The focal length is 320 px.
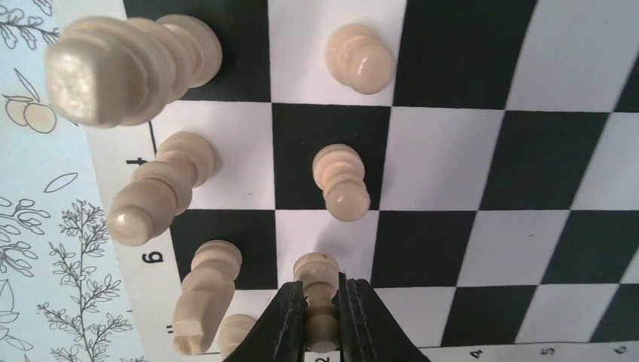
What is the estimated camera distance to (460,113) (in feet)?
0.336

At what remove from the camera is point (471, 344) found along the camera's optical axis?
152 mm

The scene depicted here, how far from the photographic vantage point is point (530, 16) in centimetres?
9.1

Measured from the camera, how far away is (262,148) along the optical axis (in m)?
0.104

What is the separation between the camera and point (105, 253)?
119 mm

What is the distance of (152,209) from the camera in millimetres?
70

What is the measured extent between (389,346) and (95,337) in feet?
0.459

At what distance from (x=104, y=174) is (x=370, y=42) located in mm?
92

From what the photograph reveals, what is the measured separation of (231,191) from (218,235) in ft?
0.062

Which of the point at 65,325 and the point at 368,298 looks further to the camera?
the point at 65,325

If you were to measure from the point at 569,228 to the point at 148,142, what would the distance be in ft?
0.513

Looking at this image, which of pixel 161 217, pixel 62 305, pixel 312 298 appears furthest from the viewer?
pixel 62 305

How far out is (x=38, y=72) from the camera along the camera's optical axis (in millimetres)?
91

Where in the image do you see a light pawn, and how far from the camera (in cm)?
(316,271), 10.1 cm

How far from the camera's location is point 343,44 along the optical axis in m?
0.083

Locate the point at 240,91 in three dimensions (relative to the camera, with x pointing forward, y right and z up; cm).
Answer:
(9.6, -2.4, 2.7)

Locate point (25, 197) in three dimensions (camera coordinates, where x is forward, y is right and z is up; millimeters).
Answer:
(107, -99, -5)

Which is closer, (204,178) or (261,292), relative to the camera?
(204,178)
